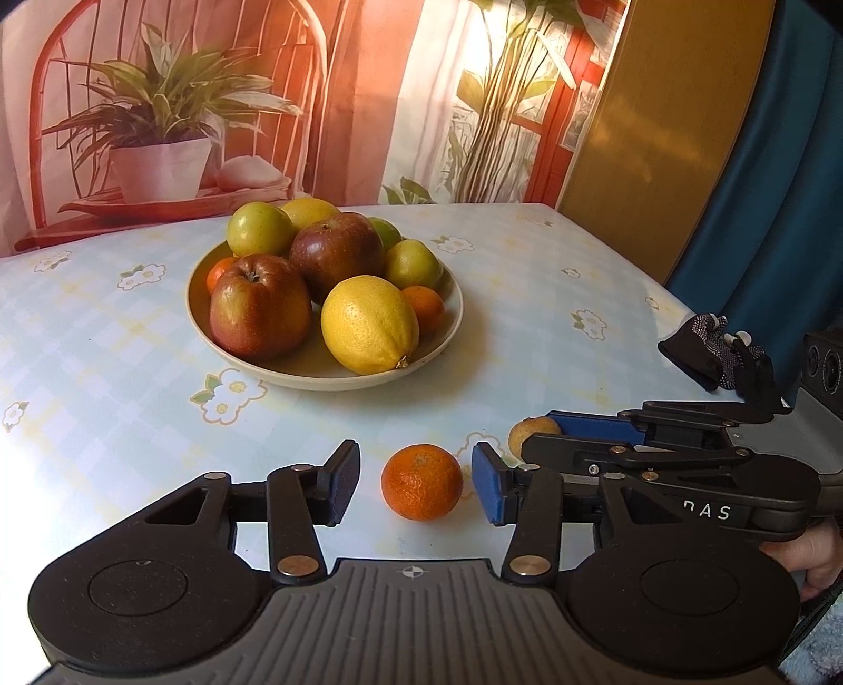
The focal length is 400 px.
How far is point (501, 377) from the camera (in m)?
0.269
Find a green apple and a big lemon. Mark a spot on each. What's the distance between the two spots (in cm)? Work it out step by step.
Green apple: pixel (258, 227), depth: about 24.0 cm
Big lemon: pixel (370, 326), depth: about 20.3 cm
Difference in the image plane: about 10.7 cm
Depth difference = 24.0 - 20.3 = 3.7 cm
Distance = sqrt(difference in the image plane^2 + depth difference^2) = sqrt(10.7^2 + 3.7^2) = 11.3 cm
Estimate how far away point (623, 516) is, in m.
0.071
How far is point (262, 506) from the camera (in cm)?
9.0
